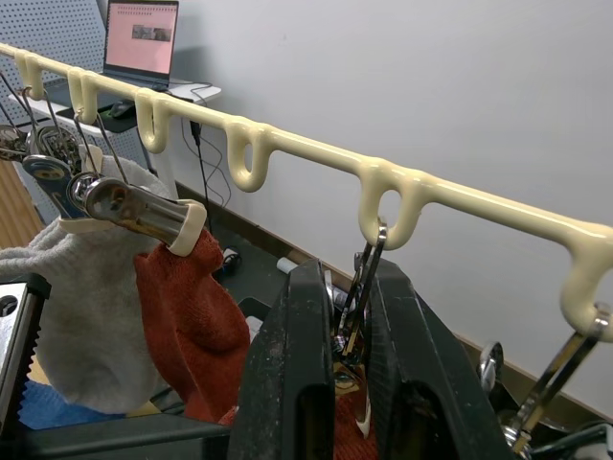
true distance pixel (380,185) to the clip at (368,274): 2 cm
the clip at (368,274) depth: 8 cm
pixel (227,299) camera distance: 17 cm
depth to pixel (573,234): 7 cm
